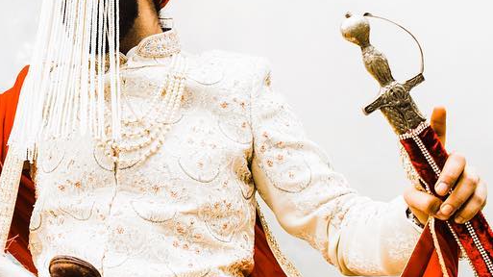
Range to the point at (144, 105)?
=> about 148.7 centimetres
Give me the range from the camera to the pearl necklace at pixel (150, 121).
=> about 145.6 centimetres
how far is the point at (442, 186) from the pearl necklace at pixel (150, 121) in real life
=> about 48.7 centimetres
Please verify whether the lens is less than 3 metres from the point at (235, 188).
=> yes
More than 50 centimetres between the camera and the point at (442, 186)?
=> yes
